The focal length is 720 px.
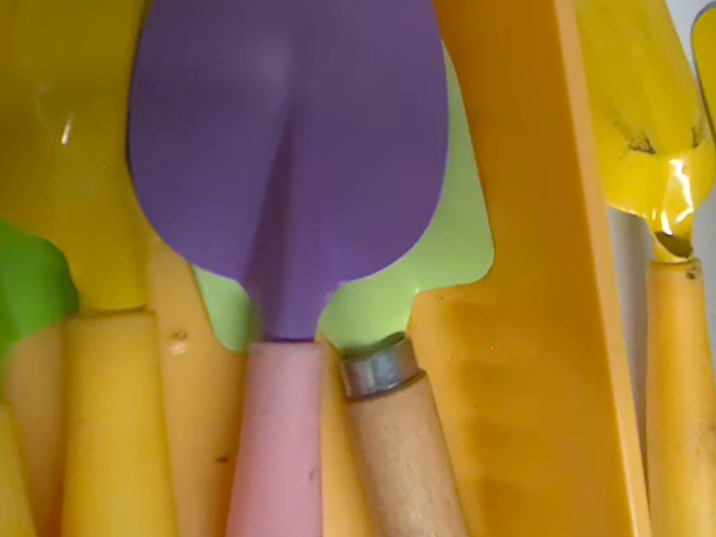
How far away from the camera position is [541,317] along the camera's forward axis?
173 millimetres

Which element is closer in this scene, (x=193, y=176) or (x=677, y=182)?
(x=193, y=176)

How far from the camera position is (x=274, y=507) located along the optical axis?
17.0 centimetres

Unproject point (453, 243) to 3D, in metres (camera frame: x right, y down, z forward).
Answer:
(0.025, -0.007, 0.183)

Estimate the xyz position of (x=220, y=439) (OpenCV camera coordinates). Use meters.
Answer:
(-0.031, 0.037, 0.190)

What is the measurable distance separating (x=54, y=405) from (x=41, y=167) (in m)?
0.047

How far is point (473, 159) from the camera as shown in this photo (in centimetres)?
18.1

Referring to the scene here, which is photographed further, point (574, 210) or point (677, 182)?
point (677, 182)

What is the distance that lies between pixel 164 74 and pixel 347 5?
0.135ft

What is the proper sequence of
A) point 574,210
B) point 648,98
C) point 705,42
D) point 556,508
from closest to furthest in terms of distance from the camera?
1. point 574,210
2. point 556,508
3. point 648,98
4. point 705,42

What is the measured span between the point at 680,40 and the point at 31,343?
0.216 metres

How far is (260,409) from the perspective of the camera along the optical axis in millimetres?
174

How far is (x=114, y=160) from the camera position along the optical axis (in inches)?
6.55

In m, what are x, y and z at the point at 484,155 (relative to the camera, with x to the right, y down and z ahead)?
(0.033, -0.027, 0.180)

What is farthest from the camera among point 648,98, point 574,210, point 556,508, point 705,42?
point 705,42

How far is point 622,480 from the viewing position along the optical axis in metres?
0.157

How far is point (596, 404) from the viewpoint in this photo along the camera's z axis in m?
0.161

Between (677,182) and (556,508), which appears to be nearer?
(556,508)

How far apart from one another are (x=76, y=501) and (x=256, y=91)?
0.282 ft

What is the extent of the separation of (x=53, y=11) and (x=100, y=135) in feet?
0.083

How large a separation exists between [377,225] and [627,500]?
8.1cm

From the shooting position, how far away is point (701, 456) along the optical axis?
8.42 inches

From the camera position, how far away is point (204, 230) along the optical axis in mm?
176
